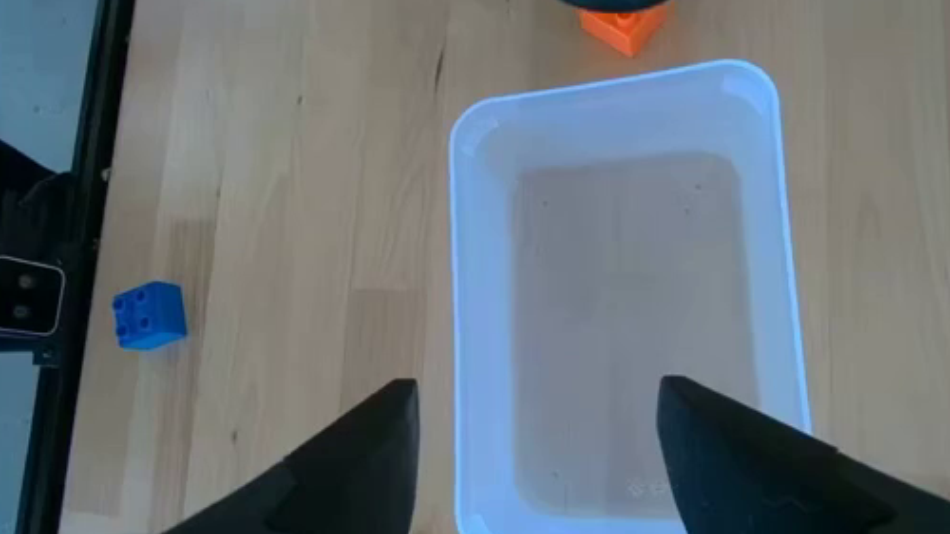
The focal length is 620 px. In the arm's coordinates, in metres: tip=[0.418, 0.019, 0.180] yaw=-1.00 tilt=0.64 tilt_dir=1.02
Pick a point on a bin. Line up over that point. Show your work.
Bin: at (622, 310)
Going straight down, the gripper lands at: (639, 431)
Offset right in the picture ≈ -0.005 m
Offset up in the picture ≈ 0.057 m
Picture right, in the arm's axes = (cos(yaw), sin(yaw)) = (cos(-1.00), sin(-1.00)) = (0.540, -0.841)
Picture up, in the arm's axes = (-sin(yaw), cos(yaw)) = (0.841, 0.540)
Move = offset right * picture right + offset up * picture up = -0.005 * (0.540, -0.841) + 0.057 * (0.841, 0.540) = (0.045, 0.035) m
Target = tip + move = (0.418, 0.019) + (0.045, 0.035) = (0.463, 0.054) m
Distance to move = sqrt(0.045^2 + 0.035^2) = 0.057 m
Lined up to begin with (within 0.02 m)? 0.057 >= 0.02, so no
